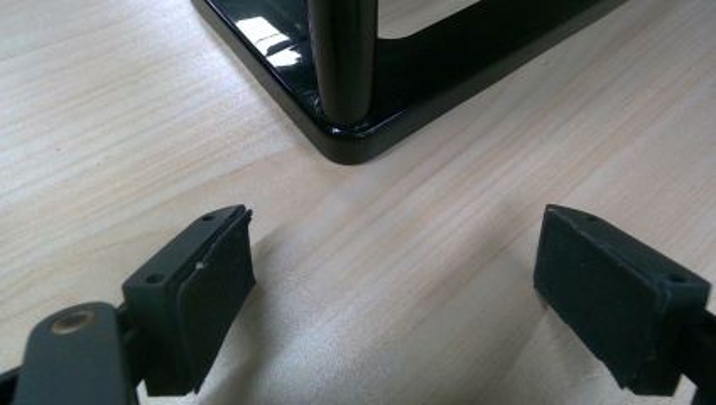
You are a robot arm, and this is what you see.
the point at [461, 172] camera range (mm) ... 120
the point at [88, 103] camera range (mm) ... 133
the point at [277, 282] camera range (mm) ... 102
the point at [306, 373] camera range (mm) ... 92
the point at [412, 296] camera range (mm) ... 101
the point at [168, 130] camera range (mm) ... 128
